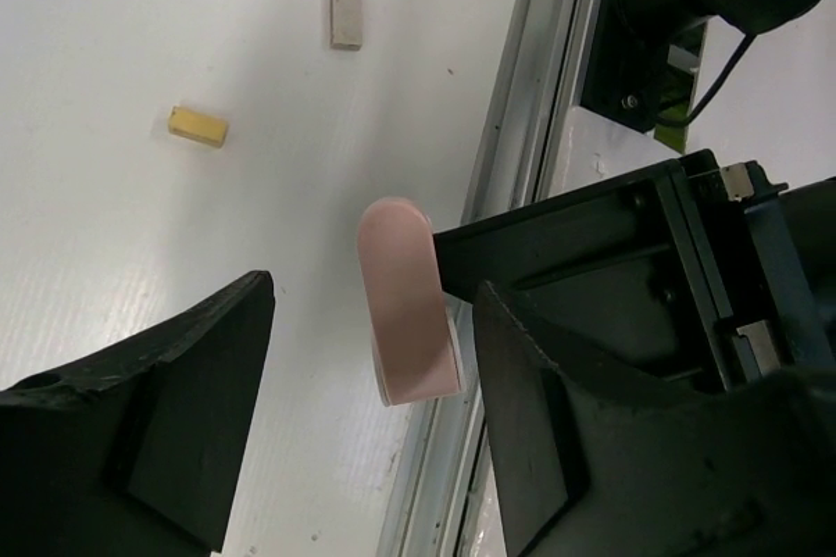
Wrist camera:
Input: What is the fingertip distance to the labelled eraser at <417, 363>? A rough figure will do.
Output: approximately 0.03 metres
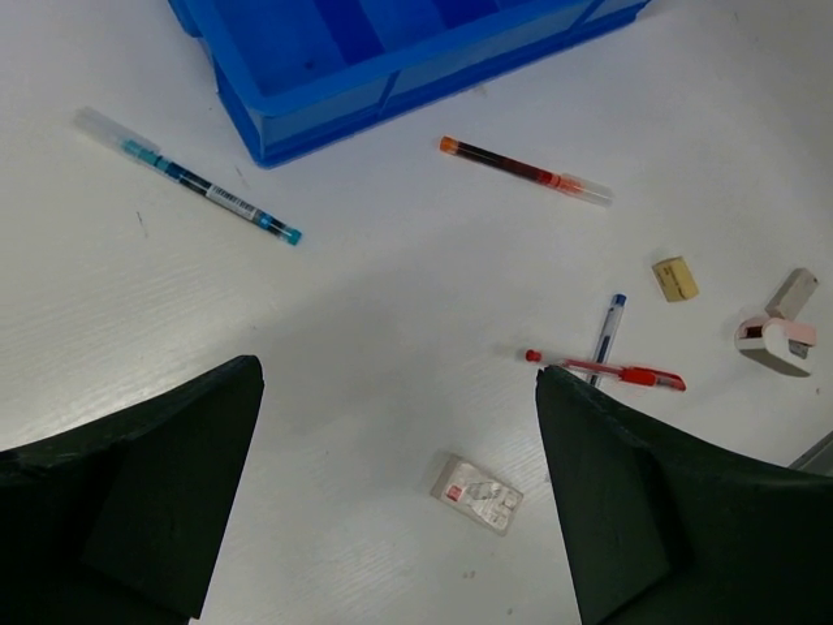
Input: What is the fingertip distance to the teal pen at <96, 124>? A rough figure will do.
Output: approximately 0.26 metres
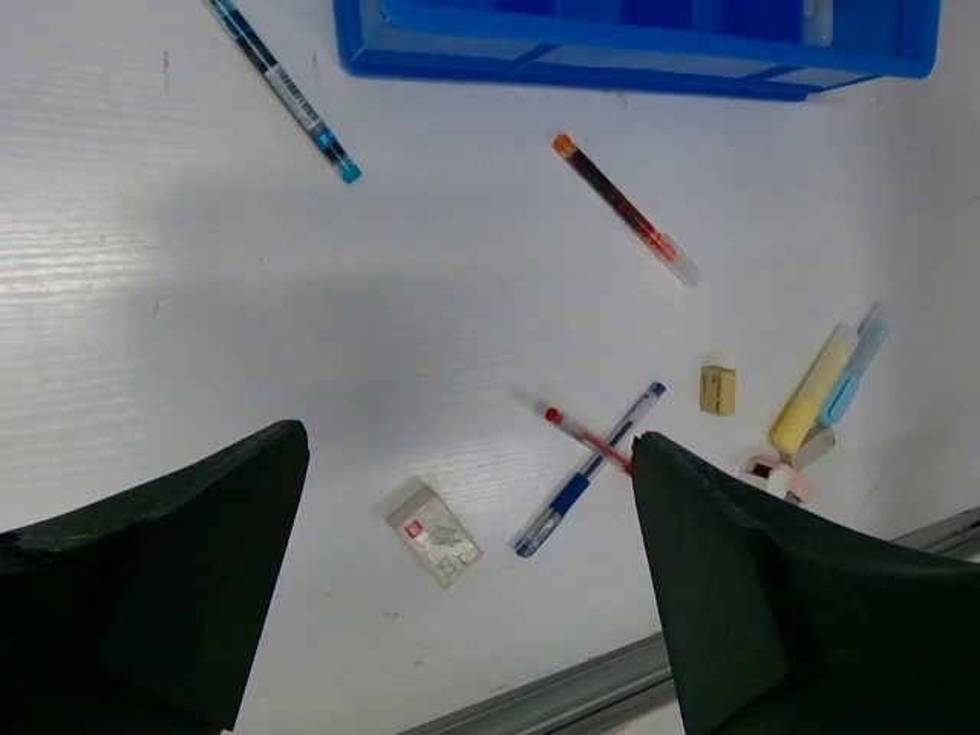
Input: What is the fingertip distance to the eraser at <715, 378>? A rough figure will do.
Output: approximately 0.32 metres
